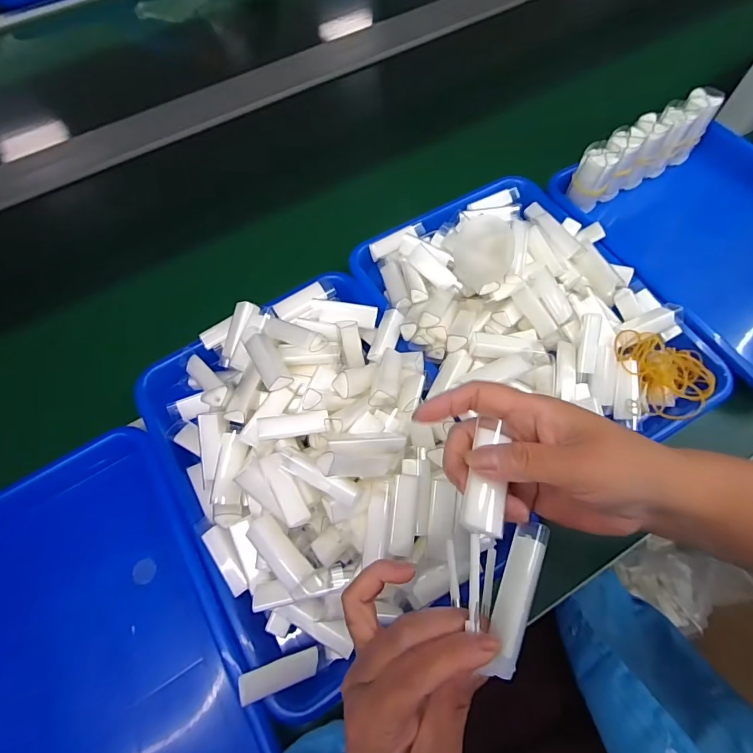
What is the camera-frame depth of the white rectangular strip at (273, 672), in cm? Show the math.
Opposite edges: (239, 692), (318, 658)
Physical size parallel to the image plane ≈ 6.2 cm
Apparent size = sqrt((318 - 239)^2 + (692 - 658)^2) = 86 px
Focal length ≈ 410 px
Distance = focal length * physical size / apparent size = 410 * 6.2 / 86 = 29.6 cm
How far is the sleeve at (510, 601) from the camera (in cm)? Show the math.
Opposite edges: (534, 522), (494, 676)
Physical size parallel to the image plane ≈ 8.0 cm
Apparent size = sqrt((534 - 494)^2 + (676 - 522)^2) = 159 px
Distance = focal length * physical size / apparent size = 410 * 8.0 / 159 = 20.6 cm
